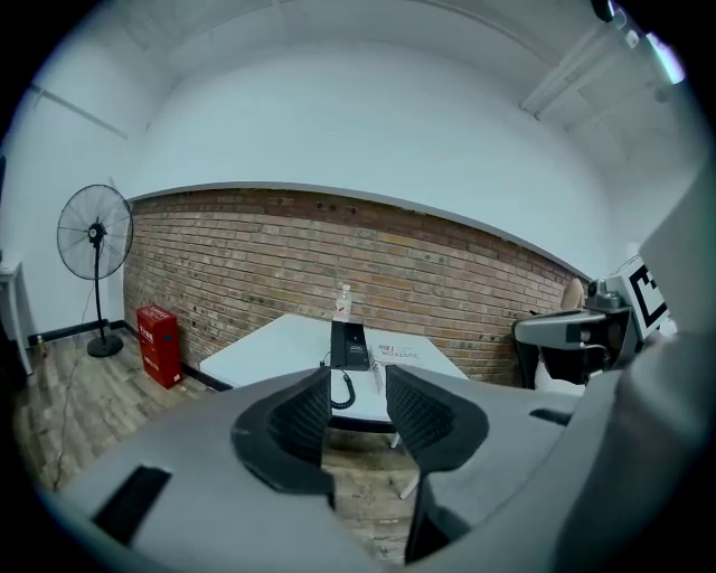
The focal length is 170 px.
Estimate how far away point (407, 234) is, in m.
0.91
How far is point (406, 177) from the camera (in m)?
0.74
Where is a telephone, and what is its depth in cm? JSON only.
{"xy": [349, 345], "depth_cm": 54.2}
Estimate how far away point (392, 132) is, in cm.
71.8
